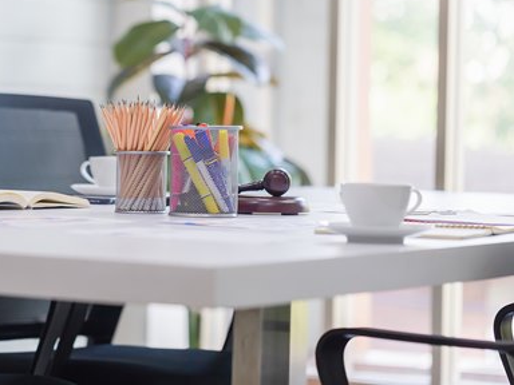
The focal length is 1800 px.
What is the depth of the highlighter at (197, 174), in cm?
263.1
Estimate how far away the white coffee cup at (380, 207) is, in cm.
216.9
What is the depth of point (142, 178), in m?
2.726
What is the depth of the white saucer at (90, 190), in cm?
322.6
